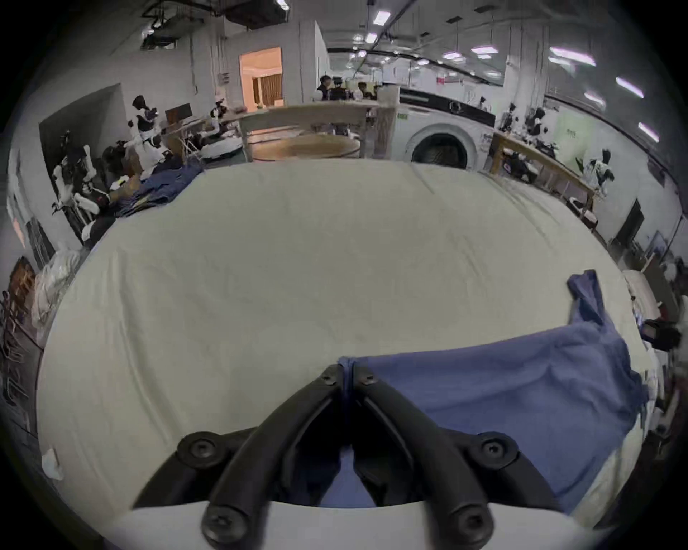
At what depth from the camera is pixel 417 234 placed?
32.2cm

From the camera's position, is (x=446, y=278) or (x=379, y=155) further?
(x=379, y=155)

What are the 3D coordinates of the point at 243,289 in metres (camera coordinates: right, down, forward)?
(-0.127, 0.017, 0.238)

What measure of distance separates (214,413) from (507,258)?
1.568 ft

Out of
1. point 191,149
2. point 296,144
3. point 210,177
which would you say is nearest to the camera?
point 210,177

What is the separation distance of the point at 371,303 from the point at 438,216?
25.0cm

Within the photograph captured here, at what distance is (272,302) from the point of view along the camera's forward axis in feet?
0.750

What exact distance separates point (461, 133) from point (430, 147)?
19.8 cm

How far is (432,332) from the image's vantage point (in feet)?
0.686

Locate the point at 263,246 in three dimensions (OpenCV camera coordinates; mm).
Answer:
(-122, -44, 292)

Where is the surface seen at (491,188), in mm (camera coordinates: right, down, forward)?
(478, -285, 514)

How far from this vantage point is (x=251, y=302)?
22.6 centimetres

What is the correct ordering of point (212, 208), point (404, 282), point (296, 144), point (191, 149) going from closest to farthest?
point (404, 282) → point (212, 208) → point (296, 144) → point (191, 149)

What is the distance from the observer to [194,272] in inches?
9.90

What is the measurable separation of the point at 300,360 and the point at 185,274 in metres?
0.224

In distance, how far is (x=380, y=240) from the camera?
0.309m

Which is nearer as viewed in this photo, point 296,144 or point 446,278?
point 446,278

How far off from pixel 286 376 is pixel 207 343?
10.0 centimetres

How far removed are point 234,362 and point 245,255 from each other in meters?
0.159

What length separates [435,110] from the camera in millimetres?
717

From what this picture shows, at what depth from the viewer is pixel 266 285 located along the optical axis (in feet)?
0.801

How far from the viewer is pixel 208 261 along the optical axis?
0.879 feet

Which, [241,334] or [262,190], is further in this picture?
[262,190]
